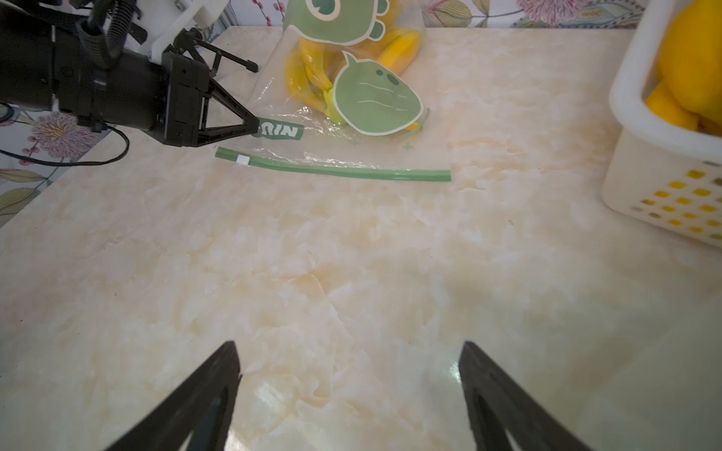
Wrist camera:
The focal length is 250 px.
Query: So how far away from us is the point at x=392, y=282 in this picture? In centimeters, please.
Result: 23.3 cm
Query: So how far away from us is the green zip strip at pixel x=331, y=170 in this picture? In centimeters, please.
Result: 32.2 cm
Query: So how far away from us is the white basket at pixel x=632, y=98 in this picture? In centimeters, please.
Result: 14.9 cm
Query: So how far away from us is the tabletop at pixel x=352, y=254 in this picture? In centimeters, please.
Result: 25.7 cm
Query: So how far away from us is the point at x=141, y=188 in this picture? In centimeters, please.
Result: 39.9 cm
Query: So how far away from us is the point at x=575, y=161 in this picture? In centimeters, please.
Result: 25.0 cm
